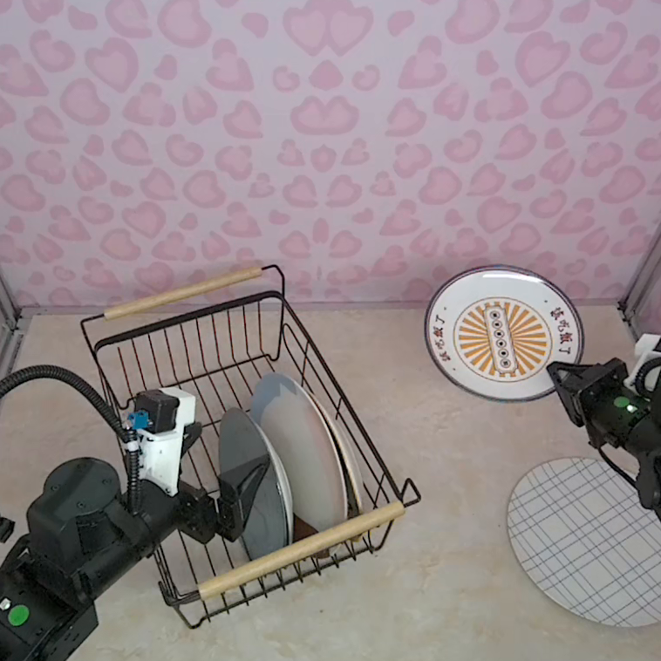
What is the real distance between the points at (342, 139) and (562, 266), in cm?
49.9
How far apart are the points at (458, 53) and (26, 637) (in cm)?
88.1
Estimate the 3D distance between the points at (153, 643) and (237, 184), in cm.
69.7
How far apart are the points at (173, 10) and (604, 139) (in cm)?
67.2
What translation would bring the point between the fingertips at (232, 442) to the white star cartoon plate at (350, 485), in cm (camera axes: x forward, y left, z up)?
10.5, -13.4, -6.4
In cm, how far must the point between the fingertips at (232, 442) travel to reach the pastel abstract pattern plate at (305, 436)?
15.7
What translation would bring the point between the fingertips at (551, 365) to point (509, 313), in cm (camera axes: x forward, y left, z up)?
4.1, 3.9, 6.9
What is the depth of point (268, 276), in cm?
101.6
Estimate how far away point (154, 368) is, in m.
1.057
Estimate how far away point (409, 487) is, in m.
0.784
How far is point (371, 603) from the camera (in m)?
0.884
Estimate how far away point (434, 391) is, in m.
1.109
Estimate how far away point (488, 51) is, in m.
0.914
